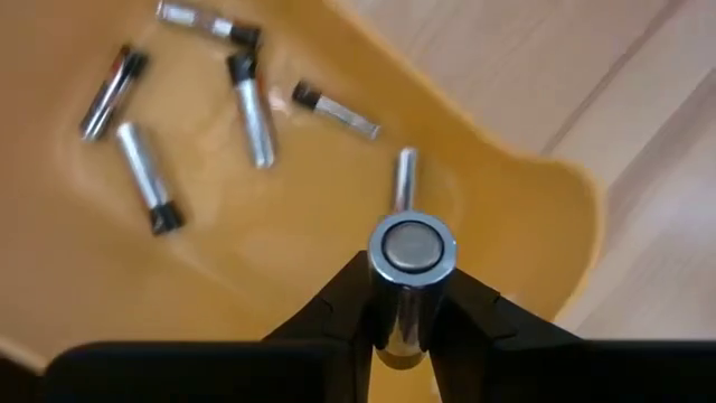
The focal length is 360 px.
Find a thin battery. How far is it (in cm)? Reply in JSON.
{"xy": [309, 96], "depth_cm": 16.9}
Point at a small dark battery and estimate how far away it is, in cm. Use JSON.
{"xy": [130, 61], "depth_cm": 15.4}
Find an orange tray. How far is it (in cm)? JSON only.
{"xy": [213, 281], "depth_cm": 17.4}
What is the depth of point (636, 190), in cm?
21.1
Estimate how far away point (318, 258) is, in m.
0.18
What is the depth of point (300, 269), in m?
0.18
